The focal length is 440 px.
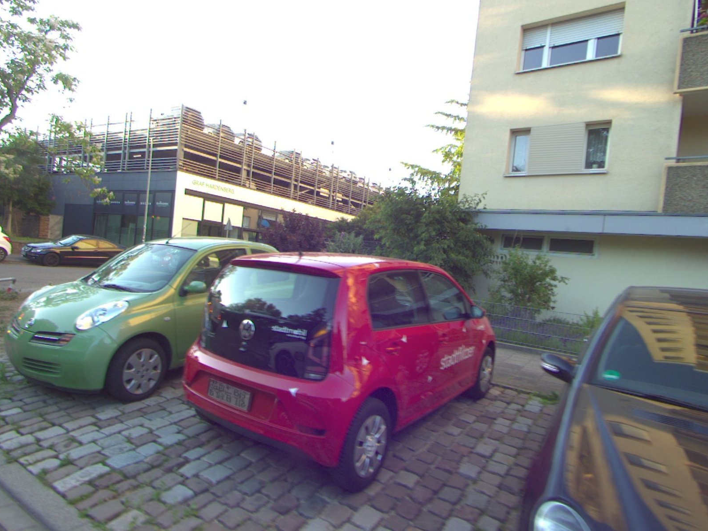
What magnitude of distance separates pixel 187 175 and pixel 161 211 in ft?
9.21

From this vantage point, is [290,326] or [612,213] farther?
[612,213]

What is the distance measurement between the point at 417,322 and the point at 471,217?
9.19 metres

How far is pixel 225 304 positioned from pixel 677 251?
11.0 m

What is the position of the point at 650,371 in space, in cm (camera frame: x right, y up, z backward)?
(217, -75, -328)

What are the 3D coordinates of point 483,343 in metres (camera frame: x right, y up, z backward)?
(1.35, -0.79, -4.62)

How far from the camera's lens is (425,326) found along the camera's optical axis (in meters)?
3.48

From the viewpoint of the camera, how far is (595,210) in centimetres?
1114

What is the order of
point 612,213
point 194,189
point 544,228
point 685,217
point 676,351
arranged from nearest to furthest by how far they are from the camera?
point 676,351
point 685,217
point 612,213
point 544,228
point 194,189

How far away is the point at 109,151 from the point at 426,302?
135ft

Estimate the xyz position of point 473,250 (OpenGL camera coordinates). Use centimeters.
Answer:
(318, 37, -1183)

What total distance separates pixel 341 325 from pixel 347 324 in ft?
0.15

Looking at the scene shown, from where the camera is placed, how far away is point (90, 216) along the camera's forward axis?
31962mm

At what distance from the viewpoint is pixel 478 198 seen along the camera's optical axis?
12814 millimetres

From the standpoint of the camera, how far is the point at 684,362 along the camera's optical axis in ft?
10.6

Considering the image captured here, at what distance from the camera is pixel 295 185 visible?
43.0 metres

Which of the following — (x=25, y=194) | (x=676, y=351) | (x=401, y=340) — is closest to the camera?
(x=401, y=340)

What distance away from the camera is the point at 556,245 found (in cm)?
1179

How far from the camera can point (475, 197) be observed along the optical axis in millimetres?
12904

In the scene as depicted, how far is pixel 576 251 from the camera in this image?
37.8 ft

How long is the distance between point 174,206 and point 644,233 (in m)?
24.8

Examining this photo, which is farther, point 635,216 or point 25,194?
point 25,194

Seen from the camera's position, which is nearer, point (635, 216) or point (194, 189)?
point (635, 216)
